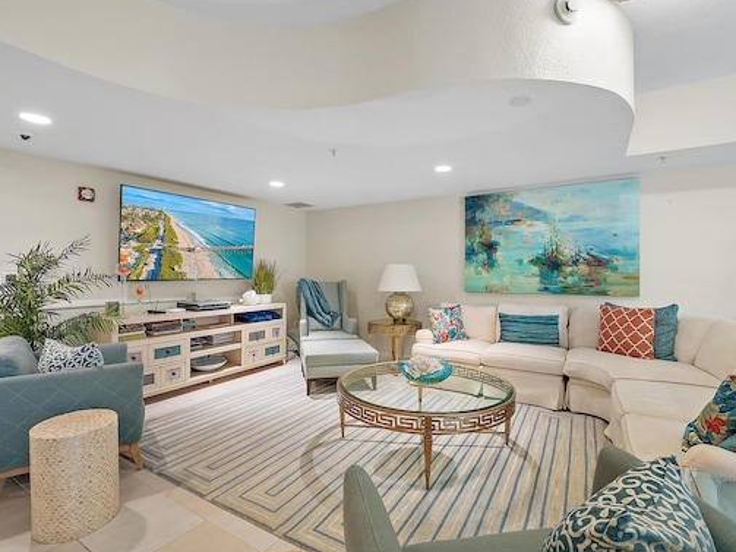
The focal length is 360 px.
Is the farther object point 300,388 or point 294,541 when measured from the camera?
point 300,388

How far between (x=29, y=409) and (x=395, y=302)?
3.28m

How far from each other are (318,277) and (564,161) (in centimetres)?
354

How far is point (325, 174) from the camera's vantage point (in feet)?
11.4

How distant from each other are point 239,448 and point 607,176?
4.01m

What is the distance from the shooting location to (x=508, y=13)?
5.13 ft

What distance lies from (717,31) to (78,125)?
3.72 meters

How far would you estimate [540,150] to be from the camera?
9.18 feet

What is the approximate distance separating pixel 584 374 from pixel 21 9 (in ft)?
13.0

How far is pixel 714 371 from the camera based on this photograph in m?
2.65

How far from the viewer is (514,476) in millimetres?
2126

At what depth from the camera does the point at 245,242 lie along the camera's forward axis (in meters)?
4.49

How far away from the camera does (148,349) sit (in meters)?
3.25

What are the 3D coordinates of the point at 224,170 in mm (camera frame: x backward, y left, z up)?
(-3346, 1339, 982)

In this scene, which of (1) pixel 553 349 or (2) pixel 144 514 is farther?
(1) pixel 553 349

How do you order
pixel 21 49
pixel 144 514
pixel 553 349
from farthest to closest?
1. pixel 553 349
2. pixel 144 514
3. pixel 21 49

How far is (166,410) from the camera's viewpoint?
306 centimetres

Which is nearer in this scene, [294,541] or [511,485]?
[294,541]

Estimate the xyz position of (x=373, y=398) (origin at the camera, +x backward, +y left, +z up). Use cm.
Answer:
(-264, -4, -89)

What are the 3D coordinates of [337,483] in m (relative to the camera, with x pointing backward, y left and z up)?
(-2.03, 0.17, -1.16)

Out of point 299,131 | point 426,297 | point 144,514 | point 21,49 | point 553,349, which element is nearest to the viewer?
point 21,49

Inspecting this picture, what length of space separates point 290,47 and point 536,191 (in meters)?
2.98

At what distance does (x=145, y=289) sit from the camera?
3.67 m
